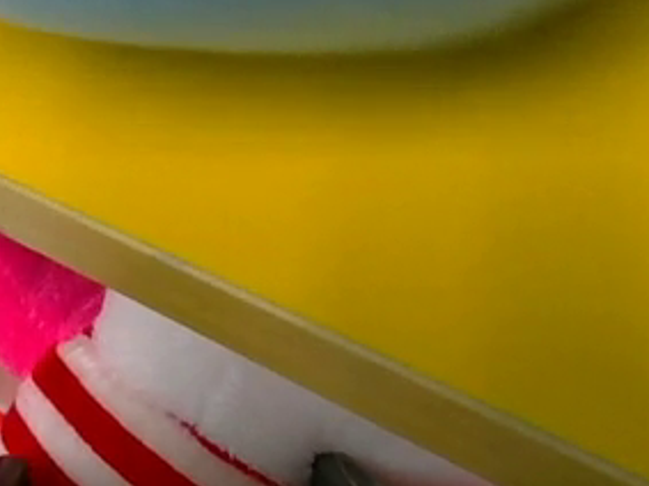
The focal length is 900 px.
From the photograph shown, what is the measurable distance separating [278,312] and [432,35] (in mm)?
34

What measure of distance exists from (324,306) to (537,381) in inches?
0.86

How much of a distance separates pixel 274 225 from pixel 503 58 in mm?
33

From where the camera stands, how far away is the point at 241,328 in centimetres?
9.8

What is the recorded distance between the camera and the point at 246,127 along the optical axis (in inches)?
4.05

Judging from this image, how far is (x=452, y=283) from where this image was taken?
0.09m

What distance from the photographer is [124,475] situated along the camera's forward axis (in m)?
0.13

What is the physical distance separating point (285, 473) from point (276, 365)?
0.123ft

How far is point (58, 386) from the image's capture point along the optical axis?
0.13 m

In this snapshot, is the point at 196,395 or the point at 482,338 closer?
the point at 482,338

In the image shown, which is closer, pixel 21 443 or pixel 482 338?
pixel 482 338

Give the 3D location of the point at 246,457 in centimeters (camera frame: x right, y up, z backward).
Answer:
(-1.1, -3.2, -13.0)

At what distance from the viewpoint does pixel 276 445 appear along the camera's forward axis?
0.13m

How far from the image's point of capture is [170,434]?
129mm

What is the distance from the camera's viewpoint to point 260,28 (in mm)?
93

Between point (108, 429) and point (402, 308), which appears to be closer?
point (402, 308)

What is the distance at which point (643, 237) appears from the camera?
3.83 inches

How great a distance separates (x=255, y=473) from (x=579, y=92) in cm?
6.7

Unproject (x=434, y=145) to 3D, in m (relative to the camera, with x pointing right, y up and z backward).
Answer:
(0.012, 0.010, -0.102)

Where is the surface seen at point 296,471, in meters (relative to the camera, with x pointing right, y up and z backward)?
(-0.004, -0.034, -0.132)

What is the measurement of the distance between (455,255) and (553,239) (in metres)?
0.01
